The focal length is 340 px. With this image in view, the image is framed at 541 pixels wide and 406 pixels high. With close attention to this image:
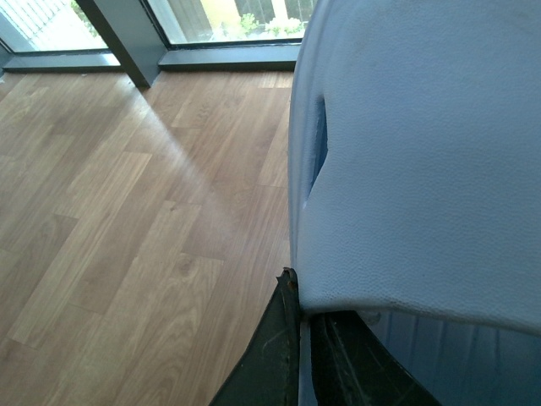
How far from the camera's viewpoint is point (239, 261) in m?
0.680

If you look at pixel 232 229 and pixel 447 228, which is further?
pixel 232 229

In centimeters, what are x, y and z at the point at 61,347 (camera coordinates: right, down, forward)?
(-43.1, 28.8, 68.9)

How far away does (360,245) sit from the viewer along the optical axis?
0.071m

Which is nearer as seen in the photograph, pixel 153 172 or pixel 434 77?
pixel 434 77

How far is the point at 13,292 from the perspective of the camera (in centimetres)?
80.7

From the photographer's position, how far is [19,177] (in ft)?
3.463

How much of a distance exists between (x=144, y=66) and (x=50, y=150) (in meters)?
0.410

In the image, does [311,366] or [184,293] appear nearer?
[311,366]

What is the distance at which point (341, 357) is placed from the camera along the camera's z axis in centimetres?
6.5

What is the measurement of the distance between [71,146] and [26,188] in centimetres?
18.0

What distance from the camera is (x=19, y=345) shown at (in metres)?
0.721

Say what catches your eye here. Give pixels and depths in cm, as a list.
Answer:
- shoe (423, 152): 6.9 cm

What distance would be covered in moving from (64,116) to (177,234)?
0.773m

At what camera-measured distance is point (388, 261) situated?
68mm

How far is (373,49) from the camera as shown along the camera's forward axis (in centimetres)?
8.2

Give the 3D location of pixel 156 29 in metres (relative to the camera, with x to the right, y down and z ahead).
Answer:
(-0.373, -0.585, 1.099)

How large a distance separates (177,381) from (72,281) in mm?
379
